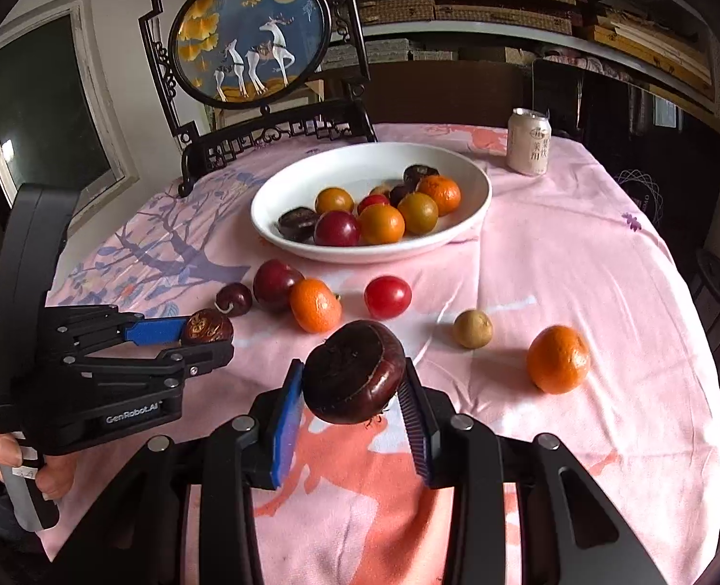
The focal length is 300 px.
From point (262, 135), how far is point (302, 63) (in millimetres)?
162

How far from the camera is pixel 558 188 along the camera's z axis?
1.015ft

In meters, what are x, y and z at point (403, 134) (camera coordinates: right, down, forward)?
(0.088, -0.315, 0.529)

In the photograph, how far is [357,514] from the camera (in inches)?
4.64

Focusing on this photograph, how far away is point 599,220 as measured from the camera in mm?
247

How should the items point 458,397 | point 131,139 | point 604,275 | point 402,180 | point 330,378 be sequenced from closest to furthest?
point 330,378, point 458,397, point 604,275, point 402,180, point 131,139

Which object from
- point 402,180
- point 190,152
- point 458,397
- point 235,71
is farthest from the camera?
point 190,152

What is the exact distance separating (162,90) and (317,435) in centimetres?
64.2

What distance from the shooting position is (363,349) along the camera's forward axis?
0.10 metres

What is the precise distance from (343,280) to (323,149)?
375 millimetres

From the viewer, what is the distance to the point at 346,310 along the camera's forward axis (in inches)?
8.67

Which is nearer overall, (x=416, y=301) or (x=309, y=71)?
(x=416, y=301)

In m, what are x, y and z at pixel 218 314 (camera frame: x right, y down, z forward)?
(-0.098, 0.015, 0.189)

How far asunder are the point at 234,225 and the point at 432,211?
0.23 m

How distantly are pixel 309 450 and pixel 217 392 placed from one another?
0.08 m

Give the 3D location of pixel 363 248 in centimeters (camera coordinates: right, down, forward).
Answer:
(0.3, -3.2, 21.3)

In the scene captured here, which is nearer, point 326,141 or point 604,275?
point 604,275

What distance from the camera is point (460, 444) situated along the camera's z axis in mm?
69

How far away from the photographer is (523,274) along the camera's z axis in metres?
0.22

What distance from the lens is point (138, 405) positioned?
0.293ft

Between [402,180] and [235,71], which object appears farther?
[235,71]

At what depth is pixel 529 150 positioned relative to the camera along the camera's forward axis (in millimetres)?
325

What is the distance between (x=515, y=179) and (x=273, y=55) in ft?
1.50
